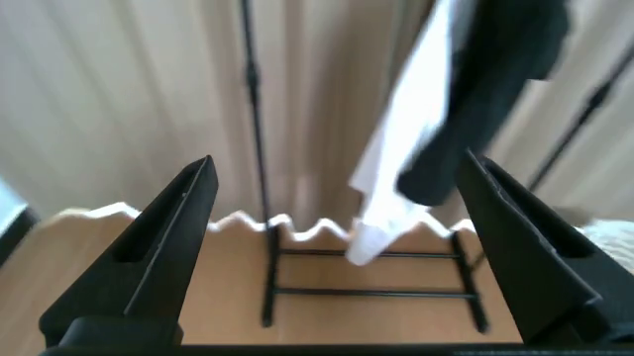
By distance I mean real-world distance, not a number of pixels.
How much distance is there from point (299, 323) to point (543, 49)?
40.59 inches

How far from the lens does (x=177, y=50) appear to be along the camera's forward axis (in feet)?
2.62

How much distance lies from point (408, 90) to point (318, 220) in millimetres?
916

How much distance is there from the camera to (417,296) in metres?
1.20

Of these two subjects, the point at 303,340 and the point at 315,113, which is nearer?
the point at 315,113

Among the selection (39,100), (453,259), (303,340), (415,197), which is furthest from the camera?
(453,259)

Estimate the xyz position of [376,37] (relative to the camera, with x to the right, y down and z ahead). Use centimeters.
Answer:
(14.7, -33.7, 77.5)

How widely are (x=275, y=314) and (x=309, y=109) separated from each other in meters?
0.73

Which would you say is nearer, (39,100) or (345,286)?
(39,100)

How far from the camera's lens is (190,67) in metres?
0.83

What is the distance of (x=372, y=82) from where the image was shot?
86.3cm

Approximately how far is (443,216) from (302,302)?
26.84 inches

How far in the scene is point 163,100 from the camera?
0.91 m

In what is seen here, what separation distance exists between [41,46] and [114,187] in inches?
21.32

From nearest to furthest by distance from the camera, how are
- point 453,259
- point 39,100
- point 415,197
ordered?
point 415,197 → point 39,100 → point 453,259

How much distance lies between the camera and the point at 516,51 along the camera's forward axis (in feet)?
1.53

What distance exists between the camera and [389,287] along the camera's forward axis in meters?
1.21

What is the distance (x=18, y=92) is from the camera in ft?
2.88

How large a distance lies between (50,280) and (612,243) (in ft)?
6.65

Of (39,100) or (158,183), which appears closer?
(39,100)

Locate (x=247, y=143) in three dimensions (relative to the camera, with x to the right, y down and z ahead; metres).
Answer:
(-0.217, -0.106, 1.026)

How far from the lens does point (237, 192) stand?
3.955 ft

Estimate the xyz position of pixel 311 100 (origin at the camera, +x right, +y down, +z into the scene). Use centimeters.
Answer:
(-1.1, -21.3, 89.6)
